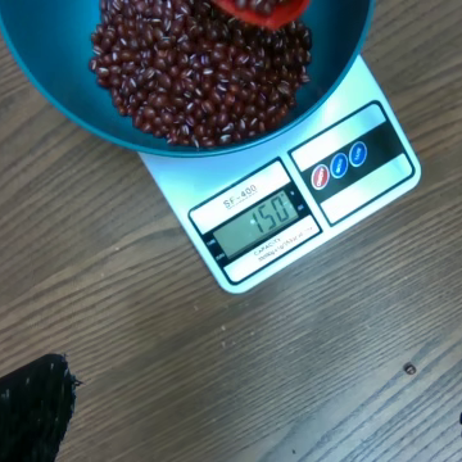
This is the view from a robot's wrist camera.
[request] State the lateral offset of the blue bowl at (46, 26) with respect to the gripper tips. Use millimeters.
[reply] 114 to the left
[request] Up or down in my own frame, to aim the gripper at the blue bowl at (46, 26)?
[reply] up
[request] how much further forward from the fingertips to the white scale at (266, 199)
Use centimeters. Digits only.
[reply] 17.5
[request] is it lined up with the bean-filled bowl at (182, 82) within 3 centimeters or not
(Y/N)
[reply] N
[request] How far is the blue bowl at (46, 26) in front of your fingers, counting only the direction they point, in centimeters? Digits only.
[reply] 15.8
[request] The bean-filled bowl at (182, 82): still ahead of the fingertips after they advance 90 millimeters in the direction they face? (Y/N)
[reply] Y
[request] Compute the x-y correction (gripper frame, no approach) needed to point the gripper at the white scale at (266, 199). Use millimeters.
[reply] 7 to the left, then 25 down
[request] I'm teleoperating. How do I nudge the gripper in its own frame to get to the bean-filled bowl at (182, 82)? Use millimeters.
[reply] 49 to the left, then 47 up, then 159 forward
